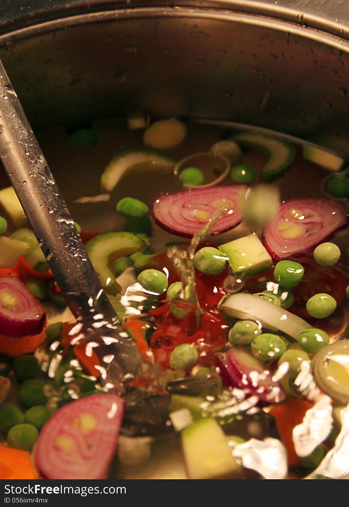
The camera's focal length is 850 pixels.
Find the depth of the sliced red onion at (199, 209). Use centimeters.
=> 24.7cm
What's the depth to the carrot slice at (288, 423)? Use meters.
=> 0.209m
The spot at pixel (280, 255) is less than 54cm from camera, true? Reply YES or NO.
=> YES
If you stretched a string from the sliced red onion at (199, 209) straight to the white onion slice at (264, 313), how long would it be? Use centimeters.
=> 4.1cm
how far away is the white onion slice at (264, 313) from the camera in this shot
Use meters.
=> 0.223m
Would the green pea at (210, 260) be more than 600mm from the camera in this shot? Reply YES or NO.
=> NO
